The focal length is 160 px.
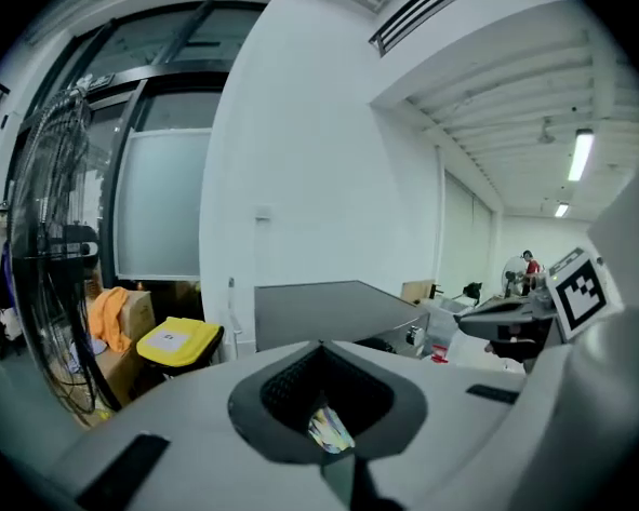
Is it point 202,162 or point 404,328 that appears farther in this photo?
point 202,162

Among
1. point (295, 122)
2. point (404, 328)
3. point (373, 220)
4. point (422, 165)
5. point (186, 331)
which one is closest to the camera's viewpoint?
point (404, 328)

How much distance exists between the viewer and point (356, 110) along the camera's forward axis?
1086 millimetres

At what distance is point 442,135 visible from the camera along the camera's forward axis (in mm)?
1460

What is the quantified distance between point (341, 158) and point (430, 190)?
1.18 meters

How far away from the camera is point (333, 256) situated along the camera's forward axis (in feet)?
3.78

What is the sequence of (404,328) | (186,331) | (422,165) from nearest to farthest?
(404,328) < (186,331) < (422,165)

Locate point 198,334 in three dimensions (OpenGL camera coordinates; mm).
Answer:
(-648, -421, -696)

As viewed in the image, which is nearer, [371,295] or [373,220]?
[371,295]

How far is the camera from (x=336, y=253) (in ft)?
3.81

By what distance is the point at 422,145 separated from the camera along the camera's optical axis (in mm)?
1450

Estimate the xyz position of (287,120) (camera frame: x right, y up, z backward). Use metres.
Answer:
(-0.211, 0.907, -0.902)

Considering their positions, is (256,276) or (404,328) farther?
(256,276)

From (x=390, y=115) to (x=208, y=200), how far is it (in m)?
1.75

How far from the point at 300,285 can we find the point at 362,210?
777mm

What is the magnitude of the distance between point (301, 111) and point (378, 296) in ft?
4.18

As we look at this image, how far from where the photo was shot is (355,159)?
1.13 metres

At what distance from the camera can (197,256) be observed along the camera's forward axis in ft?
3.50

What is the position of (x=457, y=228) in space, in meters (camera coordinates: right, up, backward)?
(2.244, 0.452, -2.184)

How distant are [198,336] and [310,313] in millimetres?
682

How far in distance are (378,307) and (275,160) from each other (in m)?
0.99

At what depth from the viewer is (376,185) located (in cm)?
123.6

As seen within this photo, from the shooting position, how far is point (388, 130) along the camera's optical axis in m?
1.24
